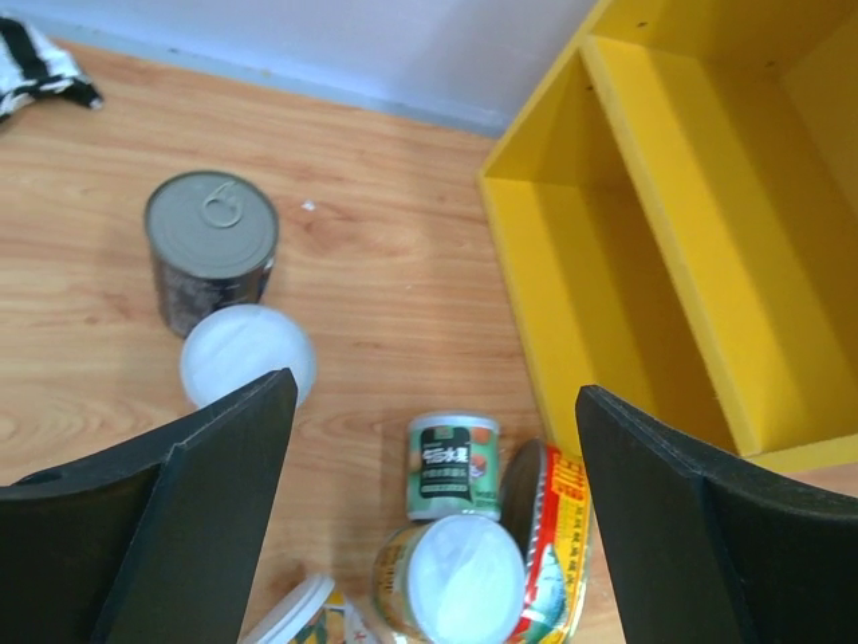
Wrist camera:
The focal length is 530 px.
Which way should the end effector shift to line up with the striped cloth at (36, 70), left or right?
Left.

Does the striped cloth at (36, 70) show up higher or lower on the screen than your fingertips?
Higher.

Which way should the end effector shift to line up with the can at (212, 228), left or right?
Left.

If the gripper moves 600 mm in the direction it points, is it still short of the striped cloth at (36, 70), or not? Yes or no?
No.

